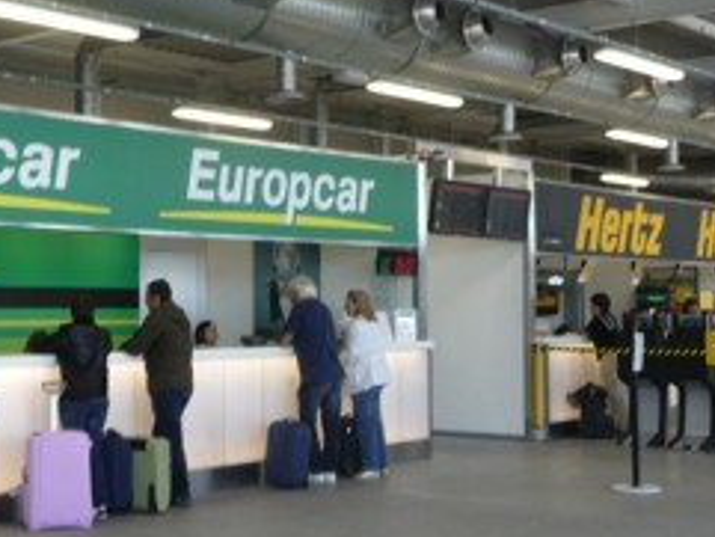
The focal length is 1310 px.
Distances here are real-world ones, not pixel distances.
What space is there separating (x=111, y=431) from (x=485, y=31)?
16.2 feet

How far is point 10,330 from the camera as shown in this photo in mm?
13766

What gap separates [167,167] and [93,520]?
295cm

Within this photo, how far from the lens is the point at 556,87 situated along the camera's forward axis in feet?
42.4

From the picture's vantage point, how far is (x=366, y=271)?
1546 centimetres

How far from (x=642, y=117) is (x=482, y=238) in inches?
98.3

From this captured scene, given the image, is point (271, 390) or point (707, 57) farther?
point (707, 57)

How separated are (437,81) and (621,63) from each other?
1792mm

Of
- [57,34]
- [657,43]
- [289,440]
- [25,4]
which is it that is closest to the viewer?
[25,4]

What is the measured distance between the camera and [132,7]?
8.42 meters

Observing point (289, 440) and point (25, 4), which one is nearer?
point (25, 4)

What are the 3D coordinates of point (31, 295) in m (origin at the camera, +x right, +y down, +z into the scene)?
(-3.55, 0.29, 14.01)

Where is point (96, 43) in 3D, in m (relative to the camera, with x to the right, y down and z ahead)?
(-2.76, -2.39, 13.66)

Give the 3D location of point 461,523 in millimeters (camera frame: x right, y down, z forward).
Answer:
(656, 1638, 8574)

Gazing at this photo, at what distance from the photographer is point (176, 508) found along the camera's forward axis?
906cm

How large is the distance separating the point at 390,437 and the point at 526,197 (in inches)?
131

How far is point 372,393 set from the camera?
36.3 ft

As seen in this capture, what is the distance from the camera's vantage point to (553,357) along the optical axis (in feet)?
46.6

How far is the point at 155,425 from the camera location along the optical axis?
9.29 metres

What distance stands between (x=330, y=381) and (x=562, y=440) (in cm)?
417

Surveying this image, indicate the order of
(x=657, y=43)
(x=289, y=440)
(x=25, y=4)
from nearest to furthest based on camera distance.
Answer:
1. (x=25, y=4)
2. (x=289, y=440)
3. (x=657, y=43)

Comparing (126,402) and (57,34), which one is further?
(57,34)

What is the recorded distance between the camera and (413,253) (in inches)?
515
